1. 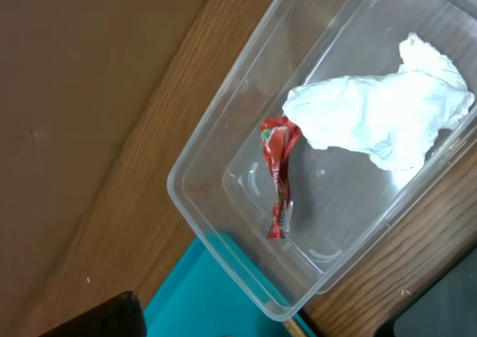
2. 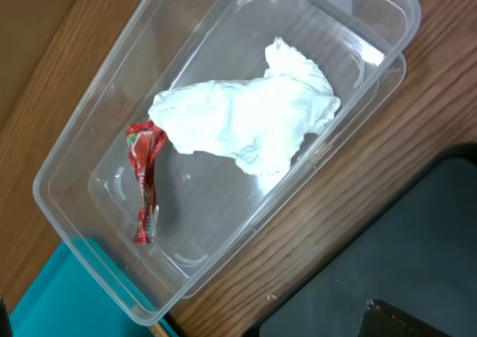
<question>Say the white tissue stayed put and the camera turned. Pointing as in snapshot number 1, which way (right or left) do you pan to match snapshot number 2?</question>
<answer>right</answer>
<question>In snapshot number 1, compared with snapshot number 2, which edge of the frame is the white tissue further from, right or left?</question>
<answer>left</answer>
